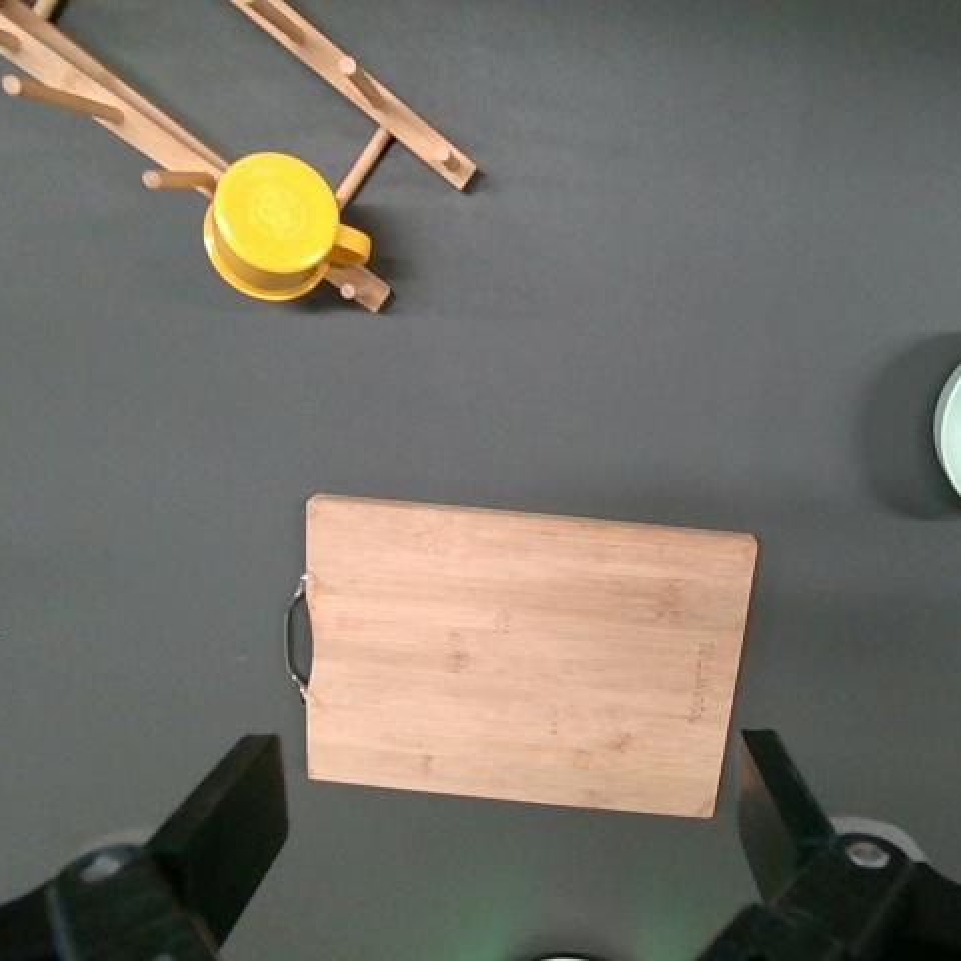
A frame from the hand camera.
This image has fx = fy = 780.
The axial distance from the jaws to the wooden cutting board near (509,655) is 42.4 centimeters.
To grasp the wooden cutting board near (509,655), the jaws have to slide left.
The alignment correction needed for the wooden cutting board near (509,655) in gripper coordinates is 3.1 centimeters left and 10.3 centimeters down.
